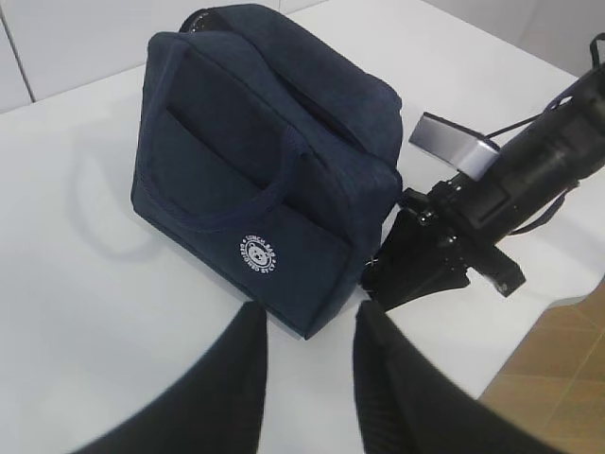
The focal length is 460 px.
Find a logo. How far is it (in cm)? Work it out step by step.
Location: (259, 255)
Edges: (242, 239), (273, 270)
Span in the image = √((273 − 242)² + (270 − 239)²) = 44 px
Physical span ≈ 3.5 cm
Distance = focal length × physical span ÷ span in the image = 460 × 3.5 ÷ 44 = 36.6 cm
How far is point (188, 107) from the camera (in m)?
0.34
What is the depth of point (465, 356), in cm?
41.5
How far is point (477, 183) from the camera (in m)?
0.34
